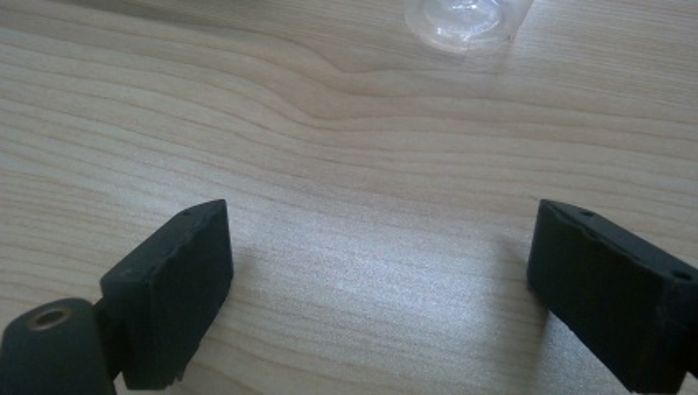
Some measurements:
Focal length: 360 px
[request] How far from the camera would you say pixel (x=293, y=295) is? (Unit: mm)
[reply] Approximately 99 millimeters.
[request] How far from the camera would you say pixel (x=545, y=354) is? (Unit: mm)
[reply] Approximately 91 millimeters.
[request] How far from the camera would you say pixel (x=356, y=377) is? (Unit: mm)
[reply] Approximately 89 millimeters.
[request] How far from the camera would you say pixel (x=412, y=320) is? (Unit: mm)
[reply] Approximately 95 millimeters.
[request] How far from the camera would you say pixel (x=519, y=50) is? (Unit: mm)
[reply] Approximately 143 millimeters.
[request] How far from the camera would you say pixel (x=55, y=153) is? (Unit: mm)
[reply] Approximately 122 millimeters.
